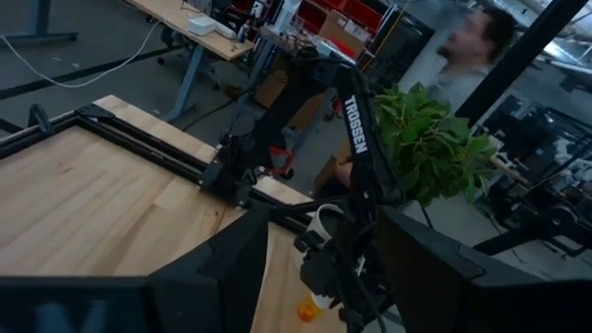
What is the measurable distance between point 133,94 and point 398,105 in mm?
2494

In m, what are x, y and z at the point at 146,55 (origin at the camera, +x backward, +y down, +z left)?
(-3.106, -1.183, 1.582)

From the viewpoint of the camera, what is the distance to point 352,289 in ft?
1.558

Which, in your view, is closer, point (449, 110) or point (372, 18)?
point (449, 110)

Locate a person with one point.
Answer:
(472, 55)

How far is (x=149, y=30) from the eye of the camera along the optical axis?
358.6cm

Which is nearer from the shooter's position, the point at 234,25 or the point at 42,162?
the point at 42,162

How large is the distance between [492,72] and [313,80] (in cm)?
32.2

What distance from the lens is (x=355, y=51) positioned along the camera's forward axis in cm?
286.2

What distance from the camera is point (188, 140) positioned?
0.849 m

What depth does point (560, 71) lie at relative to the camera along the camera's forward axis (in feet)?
14.312

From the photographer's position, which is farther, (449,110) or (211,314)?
(449,110)

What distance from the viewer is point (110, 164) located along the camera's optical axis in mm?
642

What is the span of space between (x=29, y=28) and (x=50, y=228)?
2788 millimetres

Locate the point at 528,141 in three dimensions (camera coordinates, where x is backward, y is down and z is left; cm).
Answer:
(-456.9, -41.9, -355.5)

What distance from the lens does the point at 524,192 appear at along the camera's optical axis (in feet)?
14.875

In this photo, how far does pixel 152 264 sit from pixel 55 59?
2.582m

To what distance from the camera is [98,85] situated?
7.508 ft
